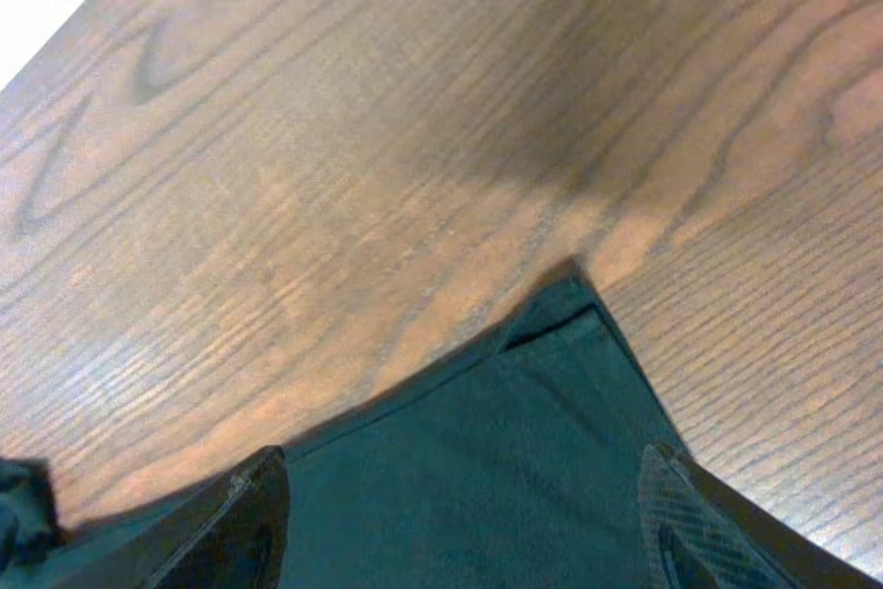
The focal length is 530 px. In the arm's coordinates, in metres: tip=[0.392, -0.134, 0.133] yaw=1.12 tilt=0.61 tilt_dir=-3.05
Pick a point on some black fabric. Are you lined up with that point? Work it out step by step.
Black fabric: pixel (466, 485)
Spot straight below the gripper: (573, 401)
Gap right in the image ≈ -0.049 m
Gap up in the image ≈ -0.039 m
Image right, in the arm's axes = (cos(yaw), sin(yaw)) = (cos(1.12), sin(1.12)) = (0.436, 0.900)
Image up, in the arm's axes = (-sin(yaw), cos(yaw)) = (-0.900, 0.436)
Move = gap right × image right + gap up × image up = -0.049 × (0.436, 0.900) + (-0.039) × (-0.900, 0.436) = (0.014, -0.061) m
Target = tip + move = (0.392, -0.134) + (0.014, -0.061) = (0.406, -0.195) m
Distance to move = √(0.014² + (-0.061)²) = 0.063 m
Lined up (within 0.02 m)? 0.063 ≥ 0.02, so no
